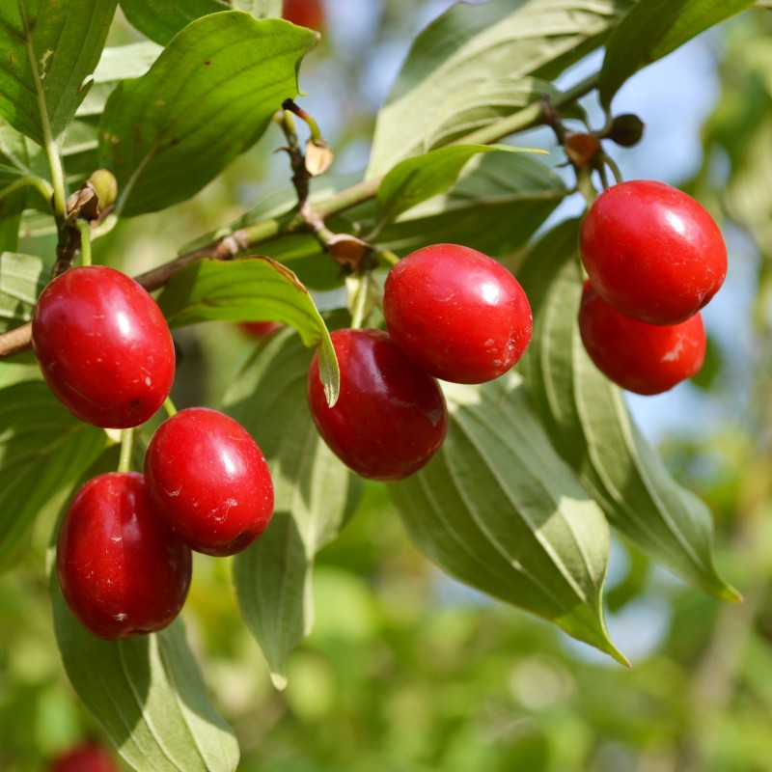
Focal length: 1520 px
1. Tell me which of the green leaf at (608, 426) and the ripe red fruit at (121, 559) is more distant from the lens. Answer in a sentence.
I'd go with the green leaf.
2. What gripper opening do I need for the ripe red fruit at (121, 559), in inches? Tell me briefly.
Something like 0.5 in.
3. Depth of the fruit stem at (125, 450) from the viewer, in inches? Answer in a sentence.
The camera is 6.8 in from the fruit stem at (125, 450).
